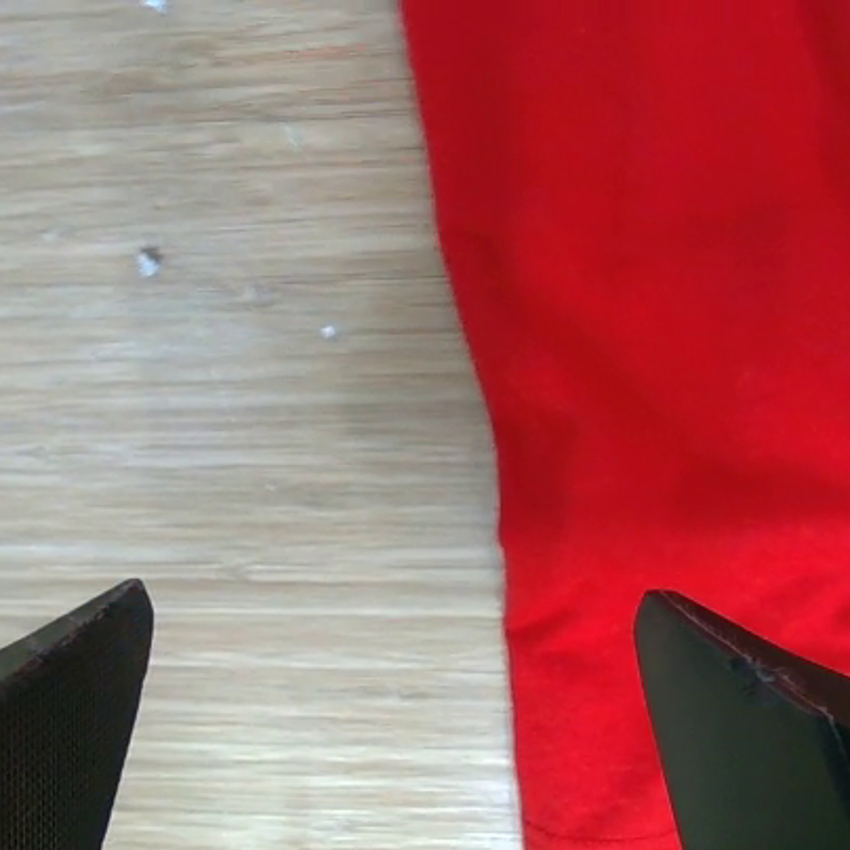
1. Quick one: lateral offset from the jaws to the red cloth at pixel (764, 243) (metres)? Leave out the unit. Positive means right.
+0.080
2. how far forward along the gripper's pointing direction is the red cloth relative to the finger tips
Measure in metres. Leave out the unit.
0.077
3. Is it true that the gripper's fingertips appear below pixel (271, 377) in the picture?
yes
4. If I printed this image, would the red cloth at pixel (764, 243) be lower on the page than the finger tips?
no
